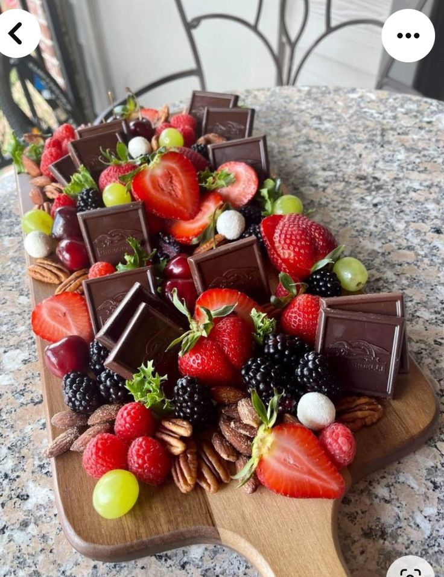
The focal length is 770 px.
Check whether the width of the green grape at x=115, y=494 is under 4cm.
yes

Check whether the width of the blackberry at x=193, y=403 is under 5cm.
yes

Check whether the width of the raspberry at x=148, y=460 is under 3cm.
yes

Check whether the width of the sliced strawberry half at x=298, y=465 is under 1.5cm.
no

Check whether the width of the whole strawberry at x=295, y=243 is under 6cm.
yes

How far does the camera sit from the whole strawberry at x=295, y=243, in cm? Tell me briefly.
The estimated depth of the whole strawberry at x=295, y=243 from the camera is 46cm.

